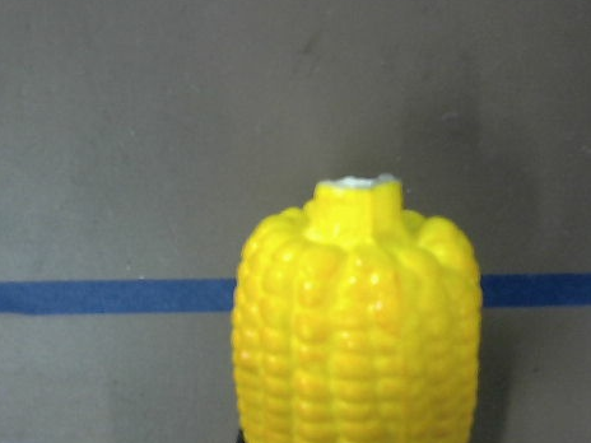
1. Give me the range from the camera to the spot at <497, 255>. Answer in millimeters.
166 millimeters
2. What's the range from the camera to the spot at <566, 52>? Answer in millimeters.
153 millimeters
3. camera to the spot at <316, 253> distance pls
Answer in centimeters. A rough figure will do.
11 centimeters
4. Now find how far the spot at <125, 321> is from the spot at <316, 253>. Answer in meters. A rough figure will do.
0.08 meters
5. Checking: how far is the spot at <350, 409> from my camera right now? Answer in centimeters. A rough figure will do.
11 centimeters
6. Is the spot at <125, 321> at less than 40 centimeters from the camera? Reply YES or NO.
YES
